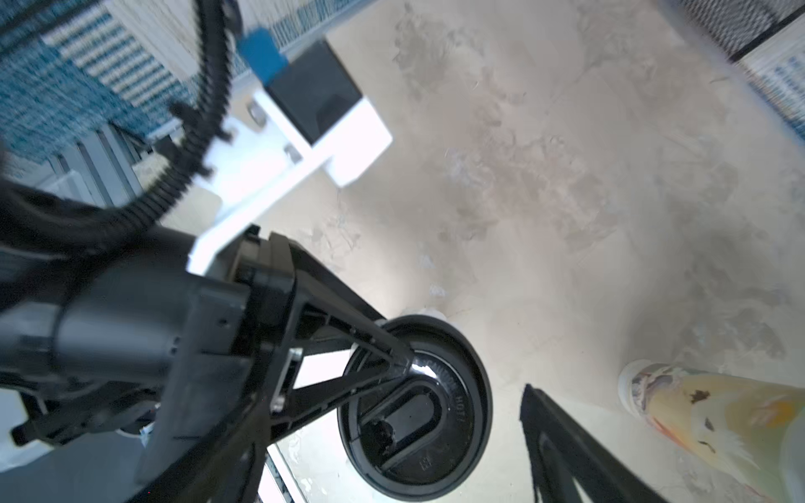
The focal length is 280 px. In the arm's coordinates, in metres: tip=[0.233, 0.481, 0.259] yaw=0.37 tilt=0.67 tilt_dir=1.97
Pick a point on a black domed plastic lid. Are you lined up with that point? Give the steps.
Black domed plastic lid: pixel (418, 408)
Where the gripper would land if lowered straight down: (401, 373)
Gap right in the picture ≈ 0.010 m
Gap up in the picture ≈ -0.017 m
Picture right, in the arm's axes = (cos(yaw), sin(yaw)) = (cos(0.37), sin(0.37)) = (0.932, 0.362)
Picture up, in the arm's axes = (-sin(yaw), cos(yaw)) = (-0.362, 0.932)
Move = gap right · picture right + gap up · picture up = 0.010 · (0.932, 0.362) + (-0.017) · (-0.362, 0.932) = (0.015, -0.012) m
New position = tip + move = (0.233, 0.481) + (0.015, -0.012) = (0.248, 0.469) m
Distance to move = √(0.015² + (-0.012)²) = 0.019 m
Lined up (within 0.02 m)? 0.019 < 0.02, so yes
